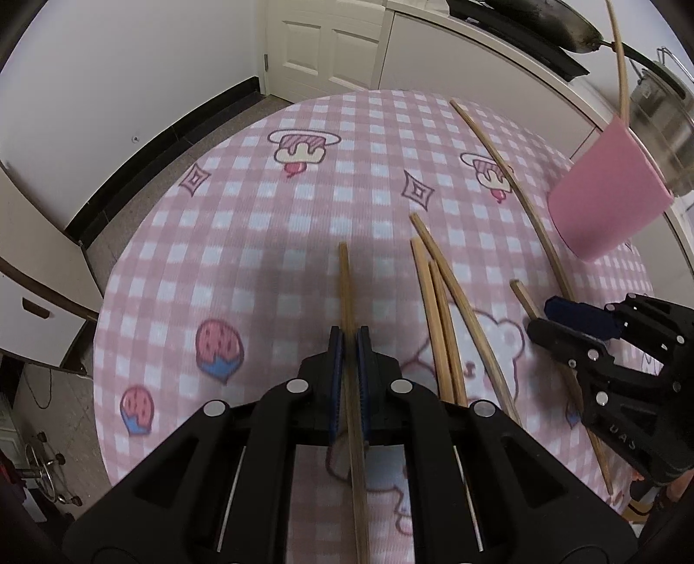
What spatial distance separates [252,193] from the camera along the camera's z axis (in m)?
0.156

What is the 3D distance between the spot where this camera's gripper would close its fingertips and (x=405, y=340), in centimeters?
2.9

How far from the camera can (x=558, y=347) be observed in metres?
0.111

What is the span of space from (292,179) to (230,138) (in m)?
0.072

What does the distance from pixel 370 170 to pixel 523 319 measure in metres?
0.140

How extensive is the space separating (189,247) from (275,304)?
0.065 meters

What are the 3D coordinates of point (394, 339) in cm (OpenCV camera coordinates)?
(2.2, 3.6, 12.9)

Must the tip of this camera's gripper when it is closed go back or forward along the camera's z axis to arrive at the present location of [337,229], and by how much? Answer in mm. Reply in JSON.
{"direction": "forward", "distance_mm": 21}

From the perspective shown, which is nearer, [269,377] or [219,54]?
[269,377]

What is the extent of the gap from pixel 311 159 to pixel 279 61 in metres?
1.394

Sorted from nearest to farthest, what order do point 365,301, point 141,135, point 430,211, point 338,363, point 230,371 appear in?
point 338,363 < point 230,371 < point 365,301 < point 430,211 < point 141,135

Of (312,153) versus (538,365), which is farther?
(312,153)

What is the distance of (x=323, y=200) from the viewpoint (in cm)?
15.9

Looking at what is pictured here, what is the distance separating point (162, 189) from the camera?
98.5cm

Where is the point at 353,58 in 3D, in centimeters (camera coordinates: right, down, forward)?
(1.7, -87.7, 87.7)

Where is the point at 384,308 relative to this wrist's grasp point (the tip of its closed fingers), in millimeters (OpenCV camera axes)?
(18, -14, 5)

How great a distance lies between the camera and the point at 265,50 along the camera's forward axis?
1.042 meters

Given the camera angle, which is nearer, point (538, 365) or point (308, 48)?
point (538, 365)

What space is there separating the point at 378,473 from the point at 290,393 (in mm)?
75

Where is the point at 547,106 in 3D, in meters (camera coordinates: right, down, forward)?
(0.306, -0.249, 0.272)

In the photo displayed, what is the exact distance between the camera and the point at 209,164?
16.3 centimetres

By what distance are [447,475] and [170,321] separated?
0.140 meters

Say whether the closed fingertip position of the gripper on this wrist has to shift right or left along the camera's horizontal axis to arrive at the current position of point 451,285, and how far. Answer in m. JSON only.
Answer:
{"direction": "right", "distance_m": 0.057}

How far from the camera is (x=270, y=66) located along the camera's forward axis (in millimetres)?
1128

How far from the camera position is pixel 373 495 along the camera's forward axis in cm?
9.5

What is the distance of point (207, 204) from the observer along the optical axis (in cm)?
15.0

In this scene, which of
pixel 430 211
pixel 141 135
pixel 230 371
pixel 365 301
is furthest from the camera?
pixel 141 135
